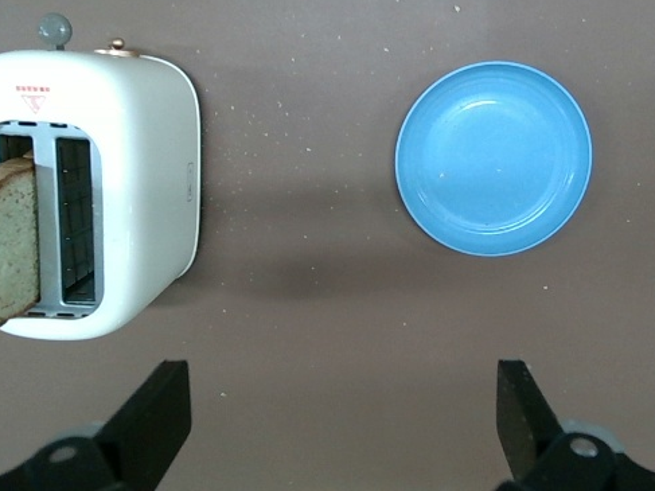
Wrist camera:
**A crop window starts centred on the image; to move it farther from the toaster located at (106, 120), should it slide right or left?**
Right.

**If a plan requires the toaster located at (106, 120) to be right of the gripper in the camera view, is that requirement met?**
No.

